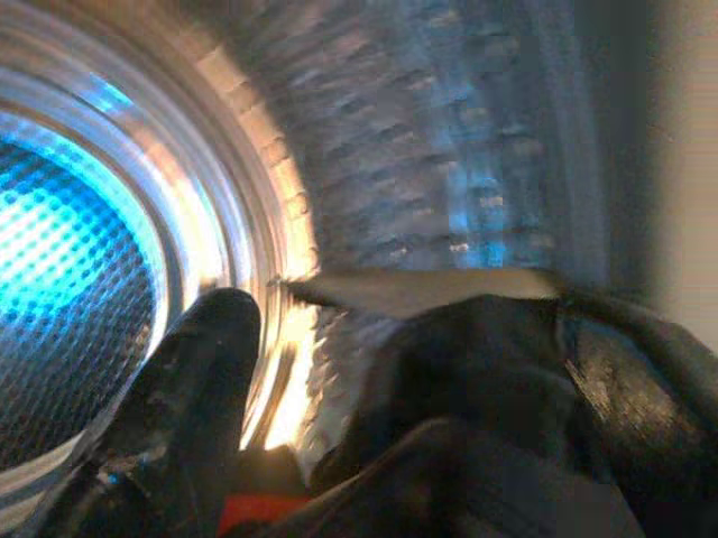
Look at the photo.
How far back from the lens is the blue-lit drum located at (x=68, y=247)? Measure in mm. Return JSON.
=> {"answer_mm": 463}
From the camera, how far is pixel (x=291, y=417)? Measure in mm. Return JSON.
=> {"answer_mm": 461}
From where the camera sits, does pixel (x=450, y=259) lie nearer than pixel (x=664, y=397)? Return JSON.
=> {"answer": false}
Depth reading at pixel (x=56, y=401)? Measure in mm. Return JSON.
=> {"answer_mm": 453}
